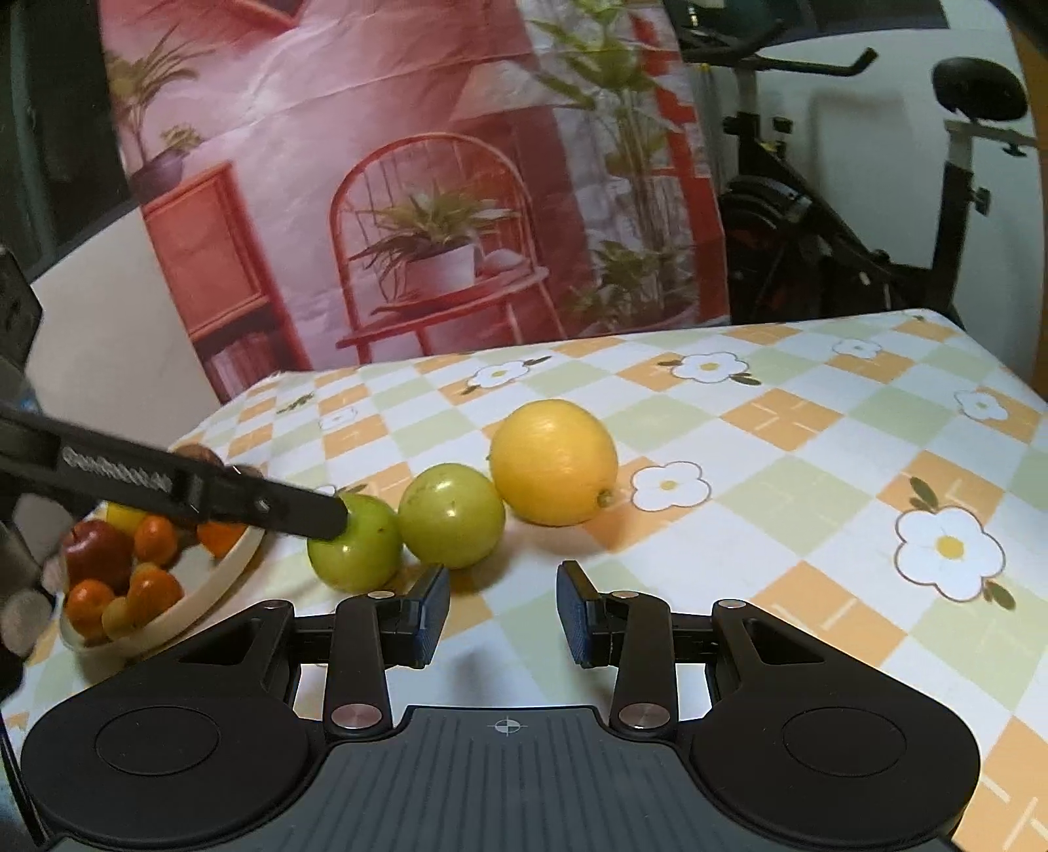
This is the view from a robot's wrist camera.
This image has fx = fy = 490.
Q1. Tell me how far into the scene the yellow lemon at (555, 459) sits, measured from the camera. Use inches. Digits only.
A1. 7.8

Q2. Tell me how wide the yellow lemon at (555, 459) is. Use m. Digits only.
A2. 0.056

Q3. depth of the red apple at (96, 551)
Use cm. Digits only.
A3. 24.1

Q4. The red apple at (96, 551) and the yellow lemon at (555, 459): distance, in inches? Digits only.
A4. 12.0

